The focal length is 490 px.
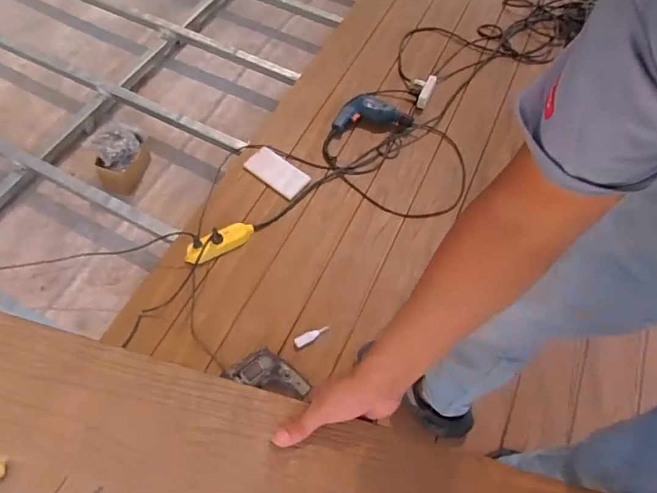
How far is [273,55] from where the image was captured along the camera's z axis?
1967 mm

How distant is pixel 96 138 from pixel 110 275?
455 millimetres

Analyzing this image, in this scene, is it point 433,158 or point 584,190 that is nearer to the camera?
point 584,190

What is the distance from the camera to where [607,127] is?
0.31 metres

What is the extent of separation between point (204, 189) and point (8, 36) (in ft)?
3.18

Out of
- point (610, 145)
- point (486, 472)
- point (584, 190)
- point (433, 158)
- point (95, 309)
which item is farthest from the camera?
point (433, 158)

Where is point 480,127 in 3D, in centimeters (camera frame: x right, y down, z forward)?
(50.8, -40.7, 167.5)

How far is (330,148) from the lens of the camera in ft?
5.12

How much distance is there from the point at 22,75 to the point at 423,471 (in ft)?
6.38

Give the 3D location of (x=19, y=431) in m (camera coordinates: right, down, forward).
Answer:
(-0.331, 0.198, 0.511)

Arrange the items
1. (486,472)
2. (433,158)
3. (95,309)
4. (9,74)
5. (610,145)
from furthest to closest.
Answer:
1. (9,74)
2. (433,158)
3. (95,309)
4. (486,472)
5. (610,145)

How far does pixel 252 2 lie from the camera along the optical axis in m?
1.99

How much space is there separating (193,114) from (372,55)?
71.2 cm

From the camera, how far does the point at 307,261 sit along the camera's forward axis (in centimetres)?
138.7

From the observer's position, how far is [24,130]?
1.63m

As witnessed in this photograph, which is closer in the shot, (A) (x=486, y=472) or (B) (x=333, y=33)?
(A) (x=486, y=472)

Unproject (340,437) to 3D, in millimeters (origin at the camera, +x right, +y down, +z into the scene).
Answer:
(12, 222, 588)

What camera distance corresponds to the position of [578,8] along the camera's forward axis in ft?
6.35

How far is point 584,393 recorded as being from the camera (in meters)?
1.23

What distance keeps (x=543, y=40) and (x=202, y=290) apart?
1579 millimetres

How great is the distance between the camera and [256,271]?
1.35 metres

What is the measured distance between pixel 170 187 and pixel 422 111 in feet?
2.93

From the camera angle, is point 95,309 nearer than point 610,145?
No
